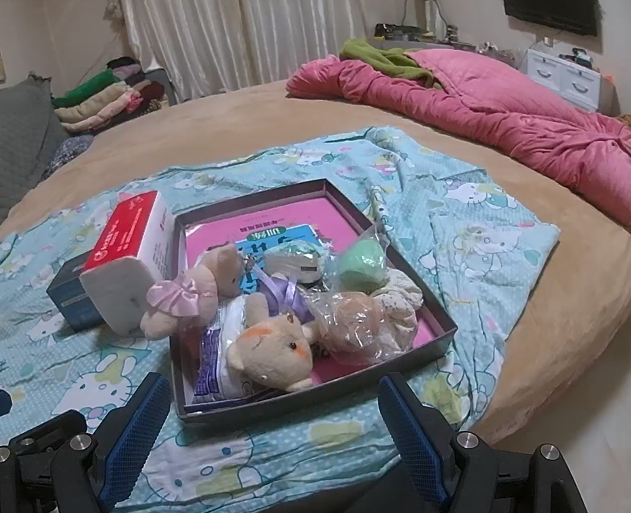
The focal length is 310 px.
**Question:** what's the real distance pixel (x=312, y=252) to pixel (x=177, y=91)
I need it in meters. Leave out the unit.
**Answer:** 2.833

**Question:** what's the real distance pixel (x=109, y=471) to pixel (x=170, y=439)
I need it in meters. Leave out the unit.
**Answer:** 0.176

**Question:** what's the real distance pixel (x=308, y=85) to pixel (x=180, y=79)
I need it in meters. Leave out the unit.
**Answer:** 1.927

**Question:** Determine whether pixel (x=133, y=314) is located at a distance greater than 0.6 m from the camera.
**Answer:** No.

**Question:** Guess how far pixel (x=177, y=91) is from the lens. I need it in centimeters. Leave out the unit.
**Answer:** 234.7

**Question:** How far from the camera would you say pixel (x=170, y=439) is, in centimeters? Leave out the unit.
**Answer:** 19.4

